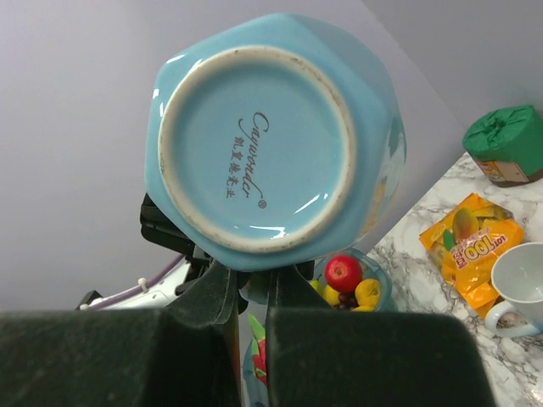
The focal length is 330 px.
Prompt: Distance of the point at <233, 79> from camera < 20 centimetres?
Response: yes

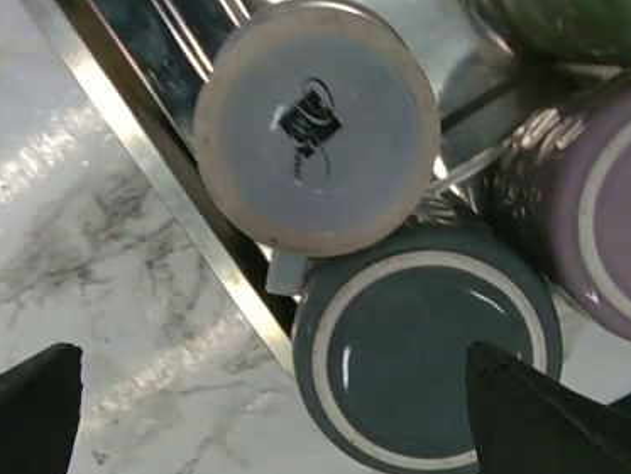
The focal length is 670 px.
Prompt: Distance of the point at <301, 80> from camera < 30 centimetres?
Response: yes

